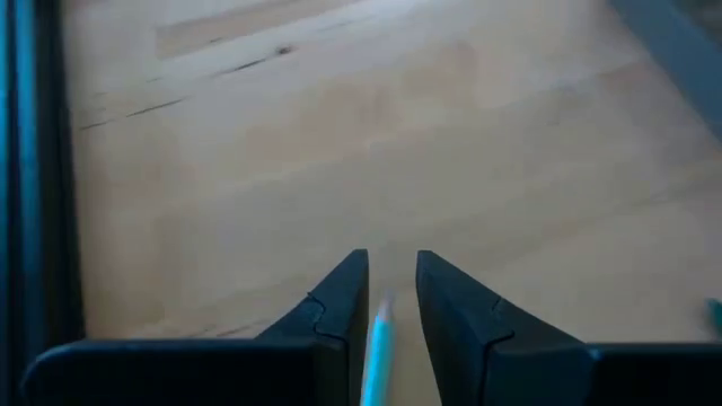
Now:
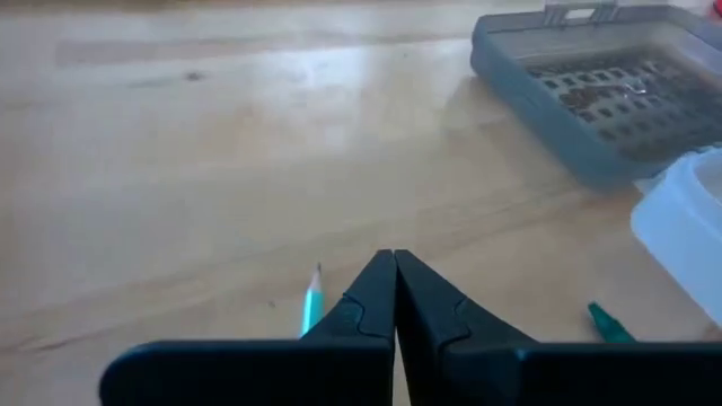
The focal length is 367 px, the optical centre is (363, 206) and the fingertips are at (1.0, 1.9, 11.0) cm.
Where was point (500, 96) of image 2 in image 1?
[634, 29]
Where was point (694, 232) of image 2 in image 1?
out of view
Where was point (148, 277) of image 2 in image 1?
[280, 278]
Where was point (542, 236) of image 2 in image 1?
[663, 219]
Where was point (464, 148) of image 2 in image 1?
[582, 108]
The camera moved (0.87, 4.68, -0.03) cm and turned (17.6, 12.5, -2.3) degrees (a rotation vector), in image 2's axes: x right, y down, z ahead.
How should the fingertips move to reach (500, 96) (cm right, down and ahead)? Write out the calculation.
Match in image 1: (634, 29)
Lens distortion: small
Corrected for the turn = (634, 29) rotated by (-17.6, -12.5, 2.3) degrees = (514, 173)
Parallax in y = 173 - 96 = 77 px
Pixels from centre = 173 - 206 = -33 px
Depth = (focal length * move down - pixels from centre * move ahead) / parallax = (367 * 4.68 - (-33) * (-0.03)) / 77 = (1717.56 - 0.99) / 77 = 1716.57 / 77 = 22.3 cm
Right of the camera = (x - centre x) * depth / focal length = (500 - 363) * 22.3 / 367 = 8.3 cm
Down from the camera = (y - centre y) * depth / focal length = (96 - 206) * 22.3 / 367 = -6.7 cm
Offset = (right, down, depth) - fingertips = (8.3, -6.7, 22.3) - (1.0, 1.9, 11.0) = (7.3, -8.6, 11.3) cm
Between the fingers? no
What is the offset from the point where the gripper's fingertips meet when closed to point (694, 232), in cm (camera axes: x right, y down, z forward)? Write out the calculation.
Match in image 1: out of view, so can't triangulate
Estimated depth ≈ 14.2 cm
Right of the camera ≈ 13.0 cm
Down from the camera ≈ 1.1 cm
Offset = (right, down, depth) - fingertips = (13.0, 1.1, 14.2) - (1.0, 1.9, 11.0) = (12.0, -0.8, 3.2) cm
Between the fingers? no
